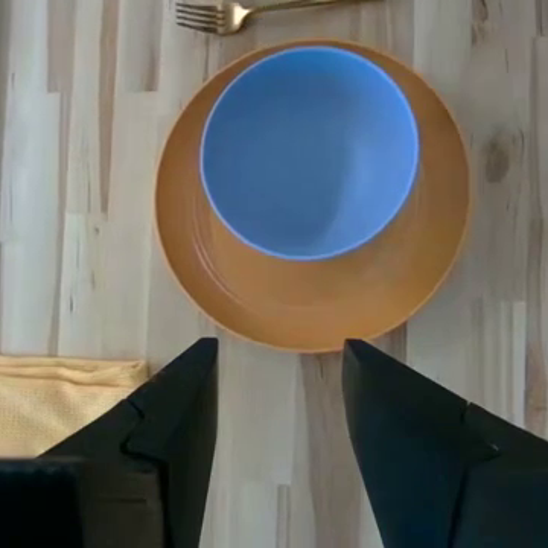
Q: Left or right: which way does the bowl at (x=309, y=143) travel to reach the yellow cloth at (x=32, y=398) in this shot?
A: left
Q: The yellow cloth at (x=32, y=398) remains still. In the picture, must the bowl at (x=309, y=143) travel down or up to get to it?
A: down
